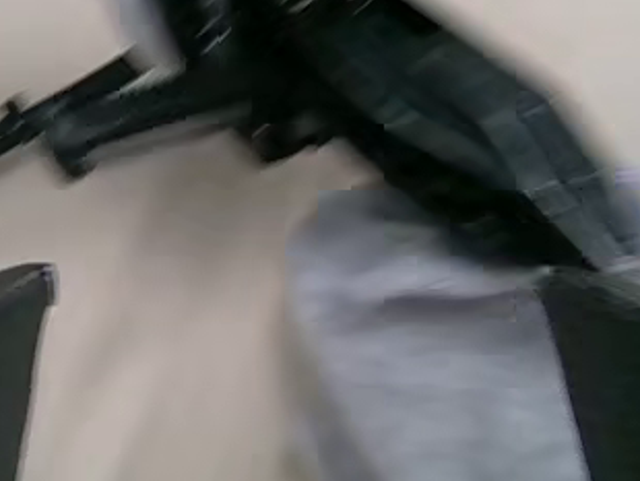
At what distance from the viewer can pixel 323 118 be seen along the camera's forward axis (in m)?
0.17

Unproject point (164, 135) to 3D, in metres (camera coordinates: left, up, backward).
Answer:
(0.030, 0.020, -0.154)

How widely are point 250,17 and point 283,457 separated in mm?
96

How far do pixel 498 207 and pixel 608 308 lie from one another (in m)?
0.06

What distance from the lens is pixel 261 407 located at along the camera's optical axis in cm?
19.5

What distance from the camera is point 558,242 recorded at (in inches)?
5.50

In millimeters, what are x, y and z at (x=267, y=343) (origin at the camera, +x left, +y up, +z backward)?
(14, -26, -207)

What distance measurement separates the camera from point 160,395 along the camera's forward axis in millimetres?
205

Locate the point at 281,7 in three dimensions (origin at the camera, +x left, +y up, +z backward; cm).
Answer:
(0.7, 4.4, -15.0)

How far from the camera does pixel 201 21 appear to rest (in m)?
0.16

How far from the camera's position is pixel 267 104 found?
0.17 metres

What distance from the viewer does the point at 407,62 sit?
15.2 centimetres

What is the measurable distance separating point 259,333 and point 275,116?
0.217 feet

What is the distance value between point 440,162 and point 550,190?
1.9 centimetres

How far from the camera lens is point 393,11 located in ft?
0.52

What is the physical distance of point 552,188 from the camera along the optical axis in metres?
0.14
